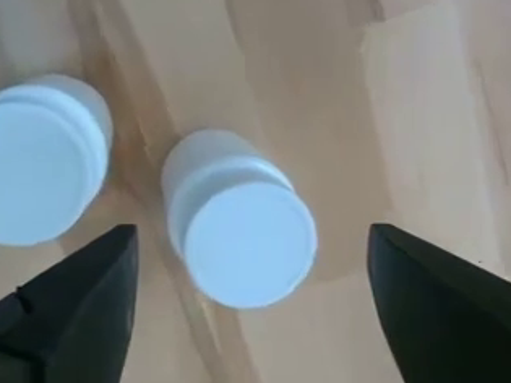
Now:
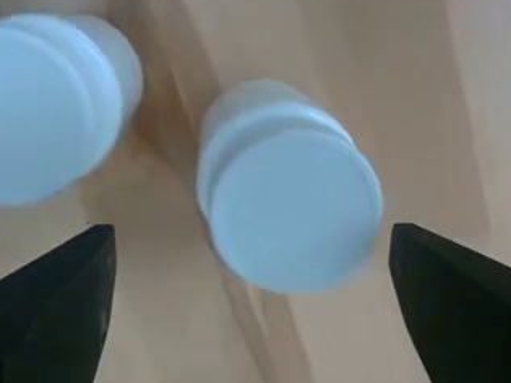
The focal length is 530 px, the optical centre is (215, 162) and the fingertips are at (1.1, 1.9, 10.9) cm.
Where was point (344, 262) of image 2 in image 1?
[287, 283]
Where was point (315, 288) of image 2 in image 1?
[266, 304]
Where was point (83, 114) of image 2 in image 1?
[85, 169]
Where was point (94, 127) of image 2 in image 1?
[92, 180]
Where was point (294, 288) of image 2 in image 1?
[252, 304]
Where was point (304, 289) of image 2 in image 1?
[258, 305]
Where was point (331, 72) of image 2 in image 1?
[271, 120]
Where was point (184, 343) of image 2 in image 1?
[147, 359]
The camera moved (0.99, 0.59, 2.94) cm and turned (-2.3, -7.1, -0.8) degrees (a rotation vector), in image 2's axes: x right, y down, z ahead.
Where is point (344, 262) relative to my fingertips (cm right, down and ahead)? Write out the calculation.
Same point in image 1: (287, 283)
Lens distortion: small
Without the rotation = (287, 283) rotated by (2.3, 7.1, 0.8) degrees = (353, 265)
Disparity in x = 353 − 344 = 9 px, too small to triangulate
Estimated depth ≈ 11.0 cm
Right of the camera = (x − centre x) × depth ÷ focal length = (344 − 215) × 11.0 ÷ 530 = 2.7 cm
Down from the camera = (y − centre y) × depth ÷ focal length = (262 − 162) × 11.0 ÷ 530 = 2.1 cm
From the fingertips = (right, down, depth) − fingertips = (2.7, 2.1, 11.0) − (1.1, 1.9, 10.9) = (1.6, 0.2, 0.1) cm
If I closed now, would that point be between the fingertips? yes
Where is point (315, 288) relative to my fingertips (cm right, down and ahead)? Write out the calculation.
Same point in image 1: (266, 304)
Lens distortion: small
Without the rotation = (266, 304) rotated by (2.3, 7.1, 0.8) degrees = (331, 285)
Disparity in x = 331 − 315 = 16 px
Pixels from centre = 331 − 215 = 116 px
Depth = (focal length × move right − pixels from centre × move ahead) ÷ disparity = (530 × 0.99 − 116 × 2.94) ÷ 16 = (524.7 − 341.04) ÷ 16 = 183.66 ÷ 16 = 11.5 cm
Right of the camera = (x − centre x) × depth ÷ focal length = (315 − 215) × 11.5 ÷ 530 = 2.2 cm
Down from the camera = (y − centre y) × depth ÷ focal length = (288 − 162) × 11.5 ÷ 530 = 2.7 cm
From the fingertips = (right, down, depth) − fingertips = (2.2, 2.7, 11.5) − (1.1, 1.9, 10.9) = (1.1, 0.8, 0.6) cm
If I closed now, would that point be between the fingertips? maybe
